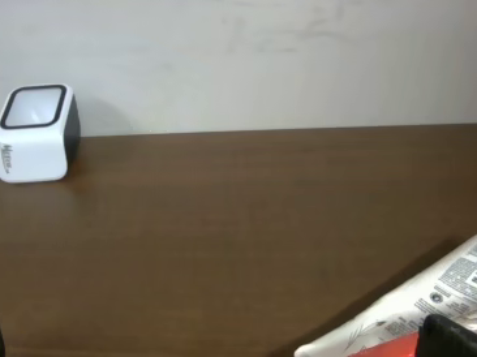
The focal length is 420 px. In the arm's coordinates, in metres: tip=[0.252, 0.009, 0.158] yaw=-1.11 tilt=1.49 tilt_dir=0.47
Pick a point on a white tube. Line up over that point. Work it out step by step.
White tube: pixel (435, 292)
Spot straight below the gripper: below the picture
Gap right in the picture ~ 0.143 m
Gap up in the picture ~ 0.144 m
Picture right, in the arm's axes = (cos(yaw), sin(yaw)) = (cos(-1.11), sin(-1.11)) = (0.445, -0.896)
Picture up, in the arm's axes = (-sin(yaw), cos(yaw)) = (0.896, 0.445)
Move = gap right * picture right + gap up * picture up = 0.143 * (0.445, -0.896) + 0.144 * (0.896, 0.445) = (0.193, -0.064) m
New position = tip + move = (0.252, 0.009) + (0.193, -0.064) = (0.445, -0.055) m
Length of the move = sqrt(0.193**2 + (-0.064)**2) = 0.203 m
Lined up before moving (within 0.02 m)? 0.203 >= 0.02, so no
